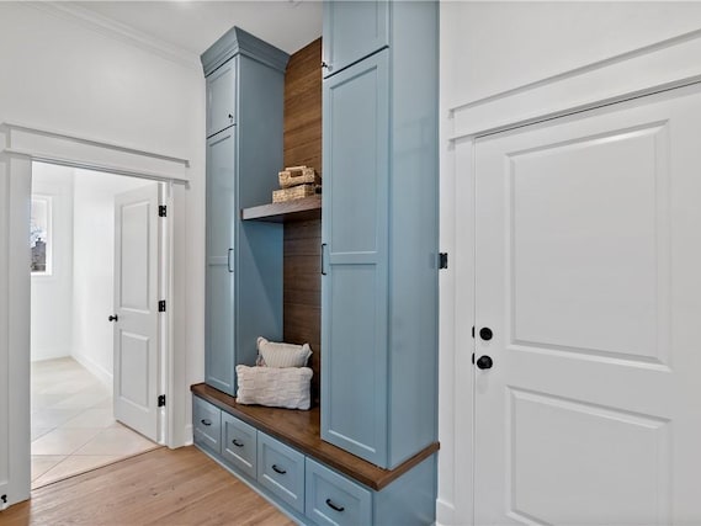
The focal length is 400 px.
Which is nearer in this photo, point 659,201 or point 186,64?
point 659,201

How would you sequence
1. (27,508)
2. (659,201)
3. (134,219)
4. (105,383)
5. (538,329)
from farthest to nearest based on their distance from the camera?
(105,383) → (134,219) → (27,508) → (538,329) → (659,201)

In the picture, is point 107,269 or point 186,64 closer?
point 186,64

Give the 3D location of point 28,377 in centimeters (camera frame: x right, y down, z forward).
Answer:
(-183, 65, 227)

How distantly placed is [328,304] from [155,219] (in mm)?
1706

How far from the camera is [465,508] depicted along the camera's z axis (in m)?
1.92

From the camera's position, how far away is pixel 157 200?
2936 mm

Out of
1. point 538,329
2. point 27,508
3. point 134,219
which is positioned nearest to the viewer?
point 538,329

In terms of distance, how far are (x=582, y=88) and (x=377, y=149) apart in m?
0.85

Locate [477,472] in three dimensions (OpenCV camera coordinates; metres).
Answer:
(0.61, 1.00, 1.89)

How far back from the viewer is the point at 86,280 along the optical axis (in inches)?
201

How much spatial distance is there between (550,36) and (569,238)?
86 cm

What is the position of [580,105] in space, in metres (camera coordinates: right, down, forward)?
(0.91, -0.63, 1.57)

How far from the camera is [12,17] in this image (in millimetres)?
2206

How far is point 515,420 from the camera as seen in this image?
5.83 feet

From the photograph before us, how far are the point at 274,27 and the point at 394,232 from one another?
1812 millimetres

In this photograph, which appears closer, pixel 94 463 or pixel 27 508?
pixel 27 508

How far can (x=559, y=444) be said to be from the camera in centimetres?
165

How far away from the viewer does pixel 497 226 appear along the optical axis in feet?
6.00

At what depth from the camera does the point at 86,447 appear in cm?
290

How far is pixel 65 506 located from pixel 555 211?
2.94 meters

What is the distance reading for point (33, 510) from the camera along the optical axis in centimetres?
215

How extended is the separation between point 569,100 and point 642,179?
422 mm
